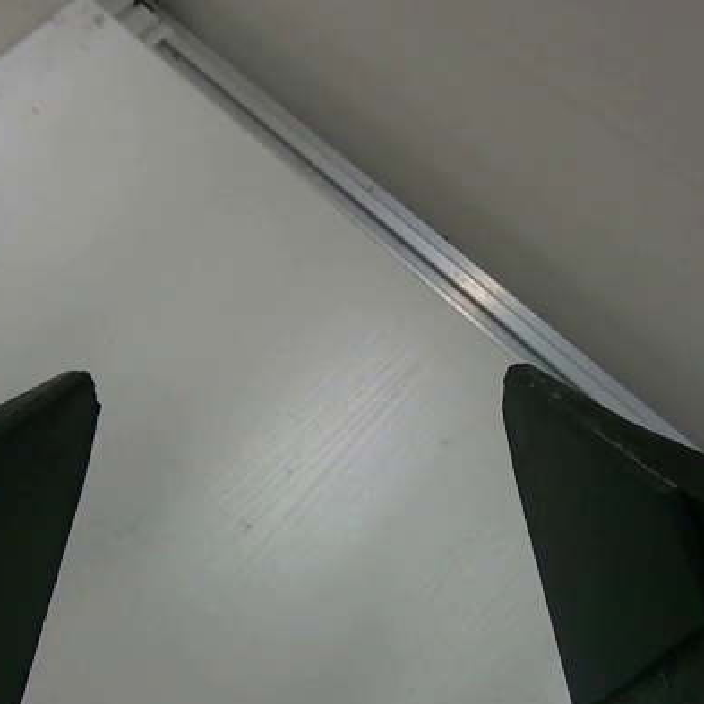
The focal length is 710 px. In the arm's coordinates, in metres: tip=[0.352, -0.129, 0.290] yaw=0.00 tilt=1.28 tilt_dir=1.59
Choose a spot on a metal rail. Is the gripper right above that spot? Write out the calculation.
Metal rail: at (373, 206)
Going straight down, the gripper lands at: (362, 516)
Gap right in the image: about 0.014 m
Gap up in the image: about 0.198 m
Image right, in the arm's axes = (cos(yaw), sin(yaw)) = (cos(0.00), sin(0.00)) = (1.000, 0.000)
Image up, in the arm's axes = (-sin(yaw), cos(yaw)) = (0.000, 1.000)
Move = gap right * image right + gap up * image up = 0.014 * (1.000, 0.000) + 0.198 * (0.000, 1.000) = (0.014, 0.198) m
Target = tip + move = (0.352, -0.129) + (0.014, 0.198) = (0.366, 0.069) m
Distance to move = sqrt(0.014^2 + 0.198^2) = 0.198 m
Lined up (within 0.02 m)? 0.198 >= 0.02, so no
